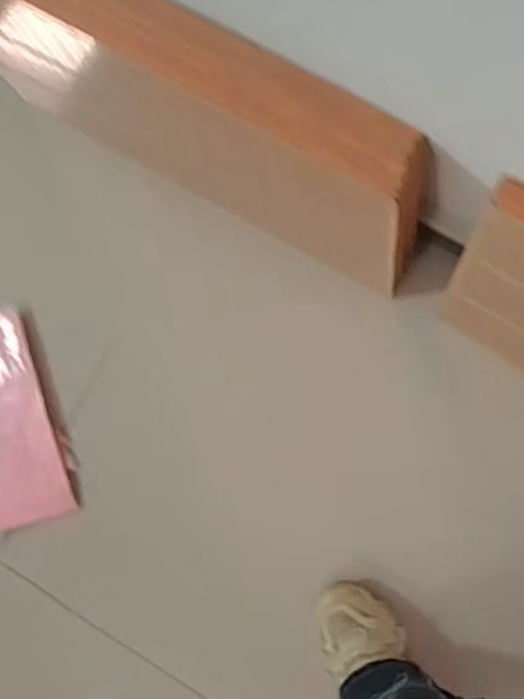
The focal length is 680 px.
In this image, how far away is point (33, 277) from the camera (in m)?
1.79

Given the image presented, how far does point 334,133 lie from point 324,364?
0.22 metres

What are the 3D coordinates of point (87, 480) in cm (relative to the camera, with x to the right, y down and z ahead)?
(-23.4, 18.3, 96.5)

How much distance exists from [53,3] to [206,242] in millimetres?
242

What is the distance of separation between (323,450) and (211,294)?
20.8cm

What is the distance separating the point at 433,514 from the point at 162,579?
394mm

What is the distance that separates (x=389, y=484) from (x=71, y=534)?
442 mm

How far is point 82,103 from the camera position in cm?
94.4

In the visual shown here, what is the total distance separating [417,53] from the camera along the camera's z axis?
71.7 centimetres

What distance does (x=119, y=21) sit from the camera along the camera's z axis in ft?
2.09

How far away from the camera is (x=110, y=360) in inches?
36.84

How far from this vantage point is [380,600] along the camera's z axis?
0.86m

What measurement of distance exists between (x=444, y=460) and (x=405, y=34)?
1.686 feet

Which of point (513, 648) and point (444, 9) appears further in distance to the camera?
point (513, 648)

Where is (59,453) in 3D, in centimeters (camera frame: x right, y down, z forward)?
(-26.9, 14.5, 96.3)

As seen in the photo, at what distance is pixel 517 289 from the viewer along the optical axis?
25.71 inches

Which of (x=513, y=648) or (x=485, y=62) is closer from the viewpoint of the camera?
(x=485, y=62)

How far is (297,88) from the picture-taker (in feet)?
1.94

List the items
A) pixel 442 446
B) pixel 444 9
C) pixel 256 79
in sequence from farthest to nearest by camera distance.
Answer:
pixel 442 446, pixel 444 9, pixel 256 79

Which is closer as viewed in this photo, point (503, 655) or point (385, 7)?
point (385, 7)

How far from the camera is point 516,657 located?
0.85 meters

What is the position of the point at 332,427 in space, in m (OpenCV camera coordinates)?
(0.074, 0.082, 0.698)

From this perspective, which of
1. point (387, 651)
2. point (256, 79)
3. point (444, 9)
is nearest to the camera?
point (256, 79)
